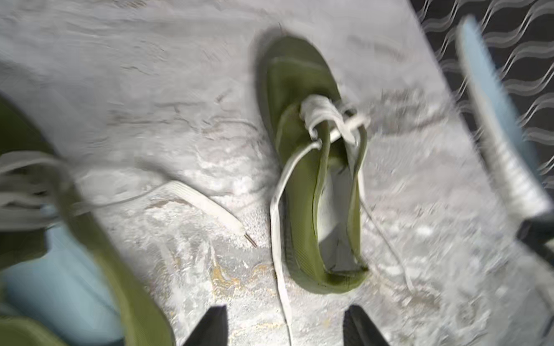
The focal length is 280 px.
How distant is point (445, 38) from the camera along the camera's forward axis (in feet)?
1.683

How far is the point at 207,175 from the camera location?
10.81 inches

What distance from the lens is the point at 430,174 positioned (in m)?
0.403

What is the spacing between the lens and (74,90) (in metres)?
0.243

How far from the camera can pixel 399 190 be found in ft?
1.222

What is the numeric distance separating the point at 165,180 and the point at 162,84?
0.089 metres

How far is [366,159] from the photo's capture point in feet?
1.184

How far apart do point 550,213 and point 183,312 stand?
0.271 m

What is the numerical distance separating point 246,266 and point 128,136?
15.4cm

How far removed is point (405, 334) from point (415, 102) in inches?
11.94

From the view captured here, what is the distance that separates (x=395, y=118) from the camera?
0.399 meters

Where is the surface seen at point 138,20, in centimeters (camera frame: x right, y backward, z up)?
(-13.4, -27.7, 14.0)

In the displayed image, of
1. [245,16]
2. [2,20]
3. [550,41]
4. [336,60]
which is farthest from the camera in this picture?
[550,41]

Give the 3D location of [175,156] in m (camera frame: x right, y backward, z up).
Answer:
(-0.094, -0.266, 0.015)

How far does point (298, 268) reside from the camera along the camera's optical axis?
0.269 metres

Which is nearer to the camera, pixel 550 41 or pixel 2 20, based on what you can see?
pixel 2 20

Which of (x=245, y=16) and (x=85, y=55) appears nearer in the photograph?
(x=85, y=55)

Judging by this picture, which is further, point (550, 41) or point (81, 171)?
point (550, 41)

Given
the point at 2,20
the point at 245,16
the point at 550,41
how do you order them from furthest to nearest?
the point at 550,41 → the point at 245,16 → the point at 2,20

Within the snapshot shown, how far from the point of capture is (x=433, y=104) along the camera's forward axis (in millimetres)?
442

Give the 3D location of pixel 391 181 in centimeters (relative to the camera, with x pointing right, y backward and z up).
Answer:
(15.4, -37.0, -1.0)

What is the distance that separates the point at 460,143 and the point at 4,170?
535mm
